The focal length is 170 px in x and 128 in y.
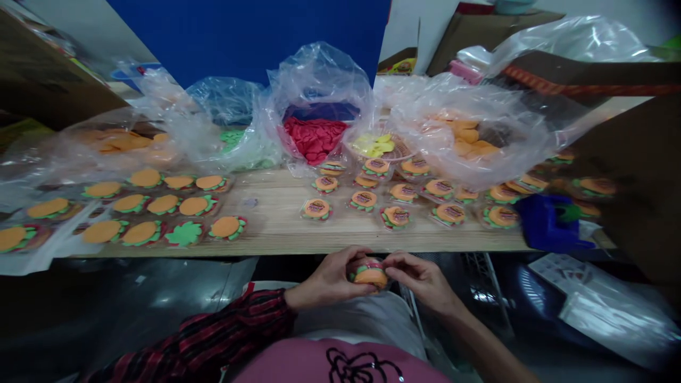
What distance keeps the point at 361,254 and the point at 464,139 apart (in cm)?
54.8

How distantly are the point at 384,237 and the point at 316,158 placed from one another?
342 millimetres

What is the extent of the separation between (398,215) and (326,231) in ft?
0.549

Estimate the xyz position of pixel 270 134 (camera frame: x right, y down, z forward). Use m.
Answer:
(-0.162, -0.194, 0.431)

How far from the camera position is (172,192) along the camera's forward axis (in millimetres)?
434

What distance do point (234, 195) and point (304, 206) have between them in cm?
20.8

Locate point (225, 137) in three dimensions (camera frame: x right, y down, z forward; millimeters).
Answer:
(-388, -256, 601)

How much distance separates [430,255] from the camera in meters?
0.793

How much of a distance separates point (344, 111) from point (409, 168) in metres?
0.326

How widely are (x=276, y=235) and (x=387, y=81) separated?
98.2cm

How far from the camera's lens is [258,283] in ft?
1.335

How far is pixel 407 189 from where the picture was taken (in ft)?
1.317

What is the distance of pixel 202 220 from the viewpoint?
14.82 inches

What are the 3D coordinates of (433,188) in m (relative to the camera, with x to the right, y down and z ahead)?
(0.226, -0.007, 0.375)

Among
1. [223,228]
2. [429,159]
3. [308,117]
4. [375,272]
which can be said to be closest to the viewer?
[375,272]

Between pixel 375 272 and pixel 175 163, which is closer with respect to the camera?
pixel 375 272

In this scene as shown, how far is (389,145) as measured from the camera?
548 mm

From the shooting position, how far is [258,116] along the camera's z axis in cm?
41.2

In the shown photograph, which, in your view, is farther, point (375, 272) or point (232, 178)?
point (232, 178)

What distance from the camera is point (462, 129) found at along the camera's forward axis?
512 mm

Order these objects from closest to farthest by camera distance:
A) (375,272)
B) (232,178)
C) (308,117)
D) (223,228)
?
(375,272), (223,228), (232,178), (308,117)

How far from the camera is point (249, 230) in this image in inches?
15.33

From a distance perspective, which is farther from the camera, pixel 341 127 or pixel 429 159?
pixel 341 127
